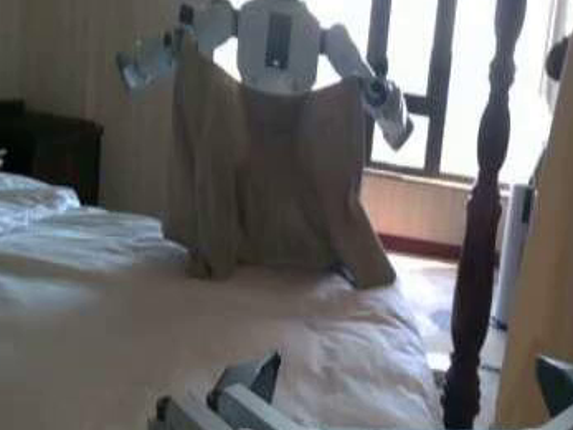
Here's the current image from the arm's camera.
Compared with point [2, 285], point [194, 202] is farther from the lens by 0.25 metres.
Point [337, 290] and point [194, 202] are 0.40 metres apart.
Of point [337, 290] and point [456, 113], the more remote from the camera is point [456, 113].
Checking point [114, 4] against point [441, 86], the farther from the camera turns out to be point [441, 86].
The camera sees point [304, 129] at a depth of 1.43 metres.
